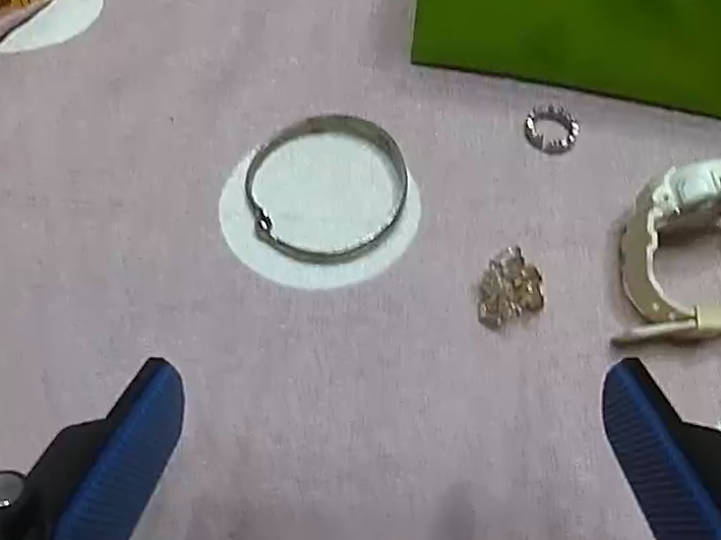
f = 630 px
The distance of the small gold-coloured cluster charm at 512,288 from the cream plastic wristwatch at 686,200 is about 2.6 inches.
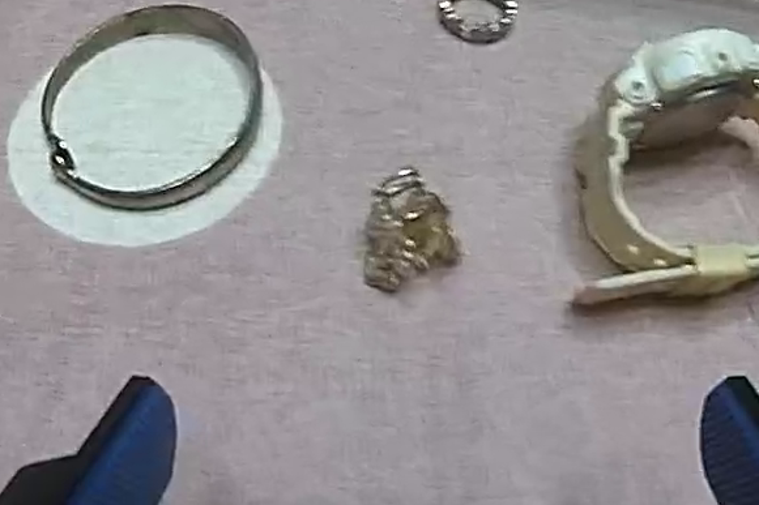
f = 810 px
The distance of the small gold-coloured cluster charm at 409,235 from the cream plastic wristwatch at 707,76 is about 3.0 inches.
